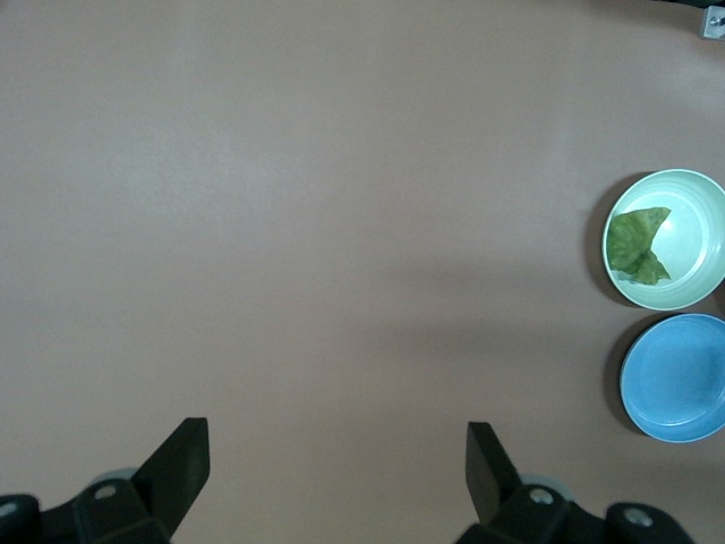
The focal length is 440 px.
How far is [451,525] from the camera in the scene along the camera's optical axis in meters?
0.67

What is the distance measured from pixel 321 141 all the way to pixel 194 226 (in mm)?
207

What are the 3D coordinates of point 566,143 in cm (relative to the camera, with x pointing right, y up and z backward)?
(28.2, 18.7, -61.2)

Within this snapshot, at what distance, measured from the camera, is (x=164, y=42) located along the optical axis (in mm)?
563

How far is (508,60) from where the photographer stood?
0.59m

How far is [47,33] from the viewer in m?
0.55

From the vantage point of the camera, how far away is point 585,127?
0.61m

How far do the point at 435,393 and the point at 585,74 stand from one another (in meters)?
0.50

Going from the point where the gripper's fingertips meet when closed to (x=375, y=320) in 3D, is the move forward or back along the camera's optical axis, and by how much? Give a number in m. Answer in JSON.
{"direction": "forward", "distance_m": 0.462}

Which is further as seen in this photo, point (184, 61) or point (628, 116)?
point (628, 116)

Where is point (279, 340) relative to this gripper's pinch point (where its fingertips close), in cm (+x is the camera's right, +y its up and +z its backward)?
(-11.2, -2.8, -45.7)

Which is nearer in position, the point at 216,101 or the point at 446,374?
the point at 216,101

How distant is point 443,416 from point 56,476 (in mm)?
566

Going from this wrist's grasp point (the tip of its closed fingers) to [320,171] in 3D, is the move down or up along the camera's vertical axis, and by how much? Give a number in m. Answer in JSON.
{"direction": "up", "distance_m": 0.205}

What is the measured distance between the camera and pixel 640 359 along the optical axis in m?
0.65

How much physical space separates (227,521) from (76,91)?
63.5 cm

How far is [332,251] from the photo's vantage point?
0.61 metres

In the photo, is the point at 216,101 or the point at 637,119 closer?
the point at 216,101

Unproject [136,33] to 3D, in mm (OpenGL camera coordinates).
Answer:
(-295, 313, -559)

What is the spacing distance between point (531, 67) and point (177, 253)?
0.55 m

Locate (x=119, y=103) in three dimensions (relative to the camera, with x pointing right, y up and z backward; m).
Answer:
(-0.322, 0.226, -0.568)

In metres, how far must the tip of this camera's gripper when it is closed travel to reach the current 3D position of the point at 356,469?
0.54

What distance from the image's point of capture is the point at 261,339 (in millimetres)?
619

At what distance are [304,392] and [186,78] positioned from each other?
1.491ft

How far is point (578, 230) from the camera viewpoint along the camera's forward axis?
0.63 metres
